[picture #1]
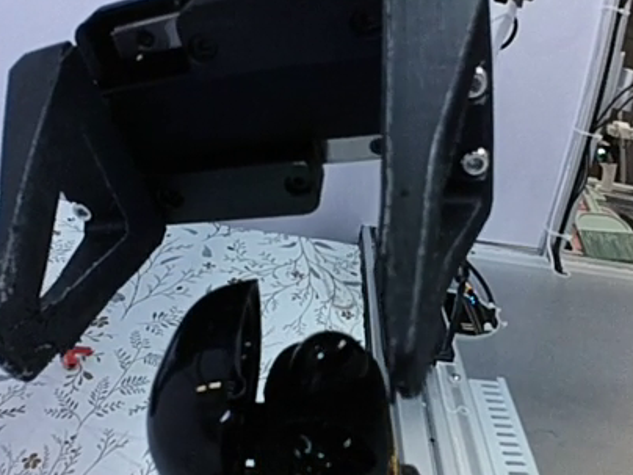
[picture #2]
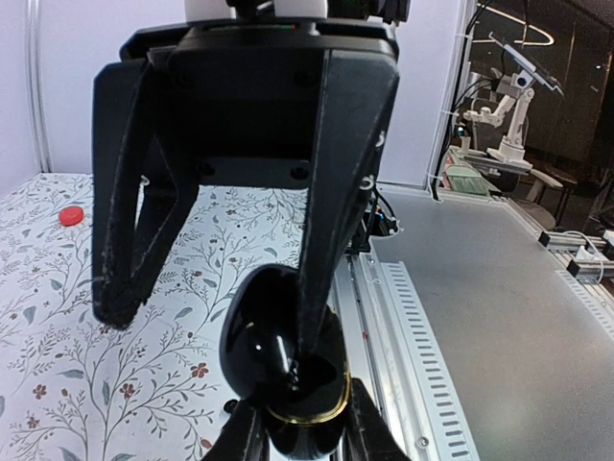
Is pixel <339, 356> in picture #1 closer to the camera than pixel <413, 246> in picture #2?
Yes
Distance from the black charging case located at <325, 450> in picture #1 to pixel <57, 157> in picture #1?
0.085 m
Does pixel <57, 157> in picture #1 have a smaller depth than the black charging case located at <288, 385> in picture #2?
No
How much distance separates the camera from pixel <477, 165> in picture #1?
0.119 m
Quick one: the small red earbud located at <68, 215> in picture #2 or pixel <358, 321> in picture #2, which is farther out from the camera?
The small red earbud located at <68, 215> in picture #2
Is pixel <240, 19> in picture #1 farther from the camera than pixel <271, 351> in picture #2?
Yes
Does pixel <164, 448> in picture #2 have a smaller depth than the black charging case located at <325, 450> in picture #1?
No
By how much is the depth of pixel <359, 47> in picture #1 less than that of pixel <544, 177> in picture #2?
1.507 m
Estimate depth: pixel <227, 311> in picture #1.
0.095 m
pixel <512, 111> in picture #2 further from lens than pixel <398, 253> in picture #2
Yes
